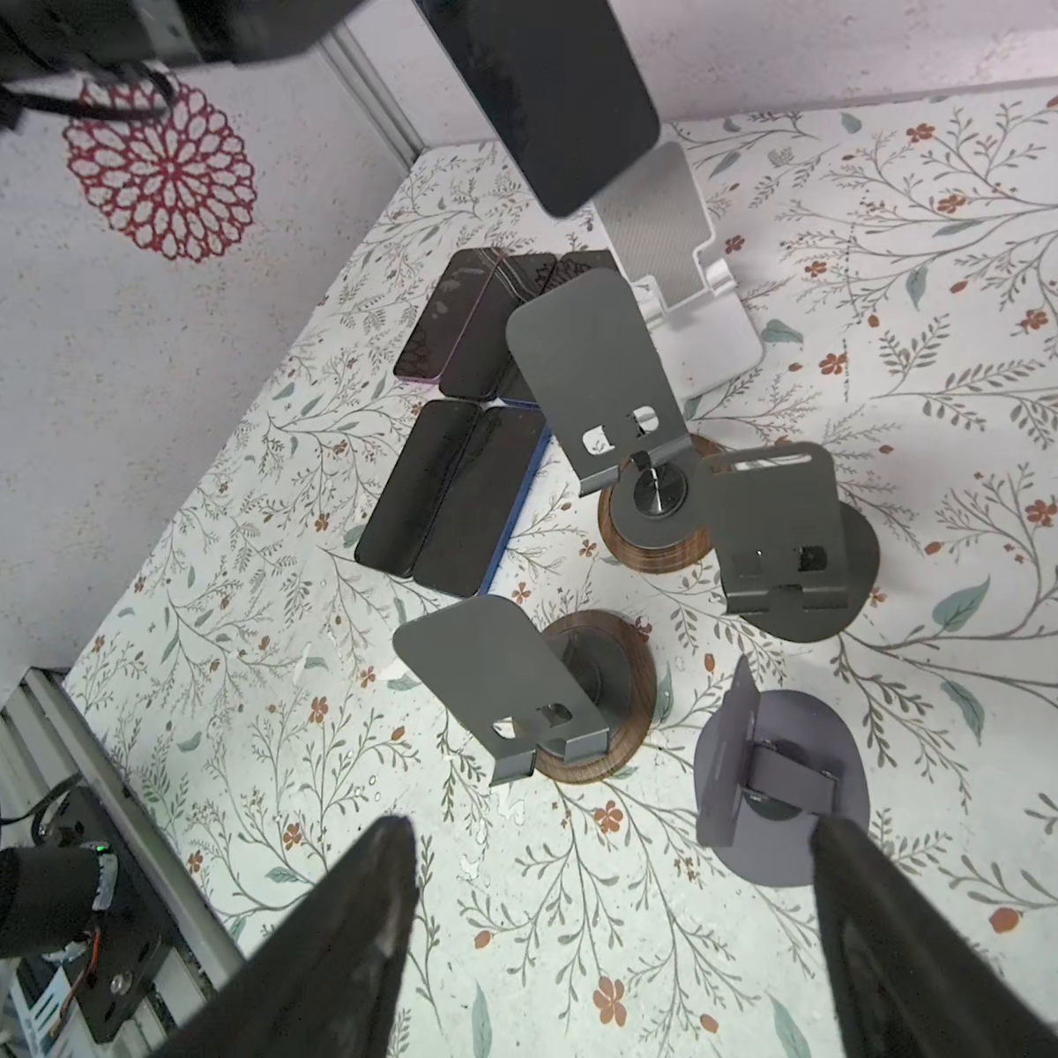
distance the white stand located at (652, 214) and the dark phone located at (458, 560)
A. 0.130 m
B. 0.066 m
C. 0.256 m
C. 0.256 m
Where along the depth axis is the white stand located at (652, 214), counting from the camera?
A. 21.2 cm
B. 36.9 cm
B. 36.9 cm
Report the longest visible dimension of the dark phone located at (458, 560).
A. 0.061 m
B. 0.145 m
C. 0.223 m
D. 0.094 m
B. 0.145 m
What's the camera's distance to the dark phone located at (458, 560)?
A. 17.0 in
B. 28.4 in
A. 17.0 in
